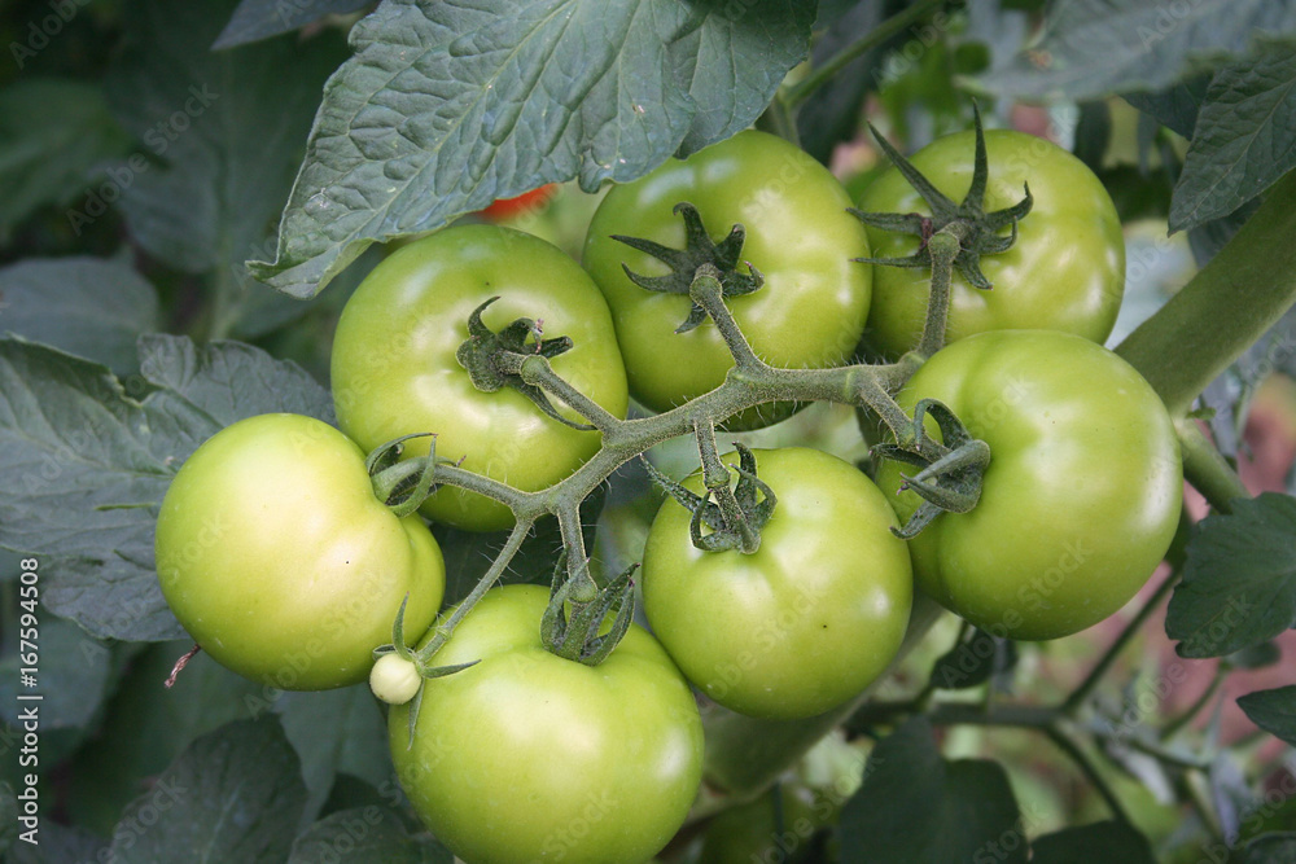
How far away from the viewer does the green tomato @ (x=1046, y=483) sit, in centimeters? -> 27.5 centimeters.
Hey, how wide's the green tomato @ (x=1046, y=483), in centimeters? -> 6.6 centimeters.
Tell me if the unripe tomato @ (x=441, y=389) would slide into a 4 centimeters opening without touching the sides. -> No.
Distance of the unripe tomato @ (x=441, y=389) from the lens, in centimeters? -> 30.0 centimeters.
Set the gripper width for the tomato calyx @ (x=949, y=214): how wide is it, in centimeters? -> 4.0 centimeters.
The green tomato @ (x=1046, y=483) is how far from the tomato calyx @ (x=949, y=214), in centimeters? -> 7.3 centimeters.
